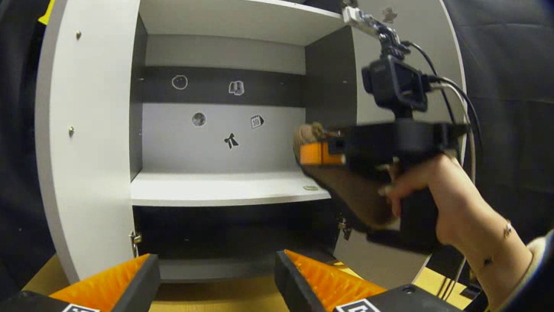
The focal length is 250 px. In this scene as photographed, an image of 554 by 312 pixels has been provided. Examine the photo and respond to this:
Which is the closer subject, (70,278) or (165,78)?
(70,278)

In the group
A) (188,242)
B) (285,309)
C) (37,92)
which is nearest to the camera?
(37,92)

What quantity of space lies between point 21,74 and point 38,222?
0.71 meters

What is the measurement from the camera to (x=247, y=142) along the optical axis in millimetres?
729

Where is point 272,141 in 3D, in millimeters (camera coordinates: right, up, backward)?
(-13, 52, -755)

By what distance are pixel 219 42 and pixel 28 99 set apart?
2.534 feet

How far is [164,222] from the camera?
2.090 ft

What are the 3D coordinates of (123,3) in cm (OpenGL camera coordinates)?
(-21.2, 26.4, -24.4)

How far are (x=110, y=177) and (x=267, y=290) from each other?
1.658 feet

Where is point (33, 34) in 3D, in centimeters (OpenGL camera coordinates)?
(-90.9, 55.0, -47.0)

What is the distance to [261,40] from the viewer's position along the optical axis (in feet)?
2.23

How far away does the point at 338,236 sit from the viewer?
550 mm

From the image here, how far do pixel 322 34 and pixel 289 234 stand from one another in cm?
64.5

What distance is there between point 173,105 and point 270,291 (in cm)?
63.9

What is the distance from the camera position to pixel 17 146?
52.7 cm

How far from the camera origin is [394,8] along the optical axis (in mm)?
362

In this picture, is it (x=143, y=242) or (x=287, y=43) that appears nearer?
(x=143, y=242)

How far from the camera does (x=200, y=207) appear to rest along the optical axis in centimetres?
66.7

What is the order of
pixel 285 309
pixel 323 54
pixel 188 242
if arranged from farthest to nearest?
1. pixel 323 54
2. pixel 188 242
3. pixel 285 309

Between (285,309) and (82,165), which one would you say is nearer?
(82,165)

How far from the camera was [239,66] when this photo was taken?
677 mm

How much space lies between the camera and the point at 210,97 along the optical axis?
664 millimetres

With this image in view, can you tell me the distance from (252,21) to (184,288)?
2.608 ft
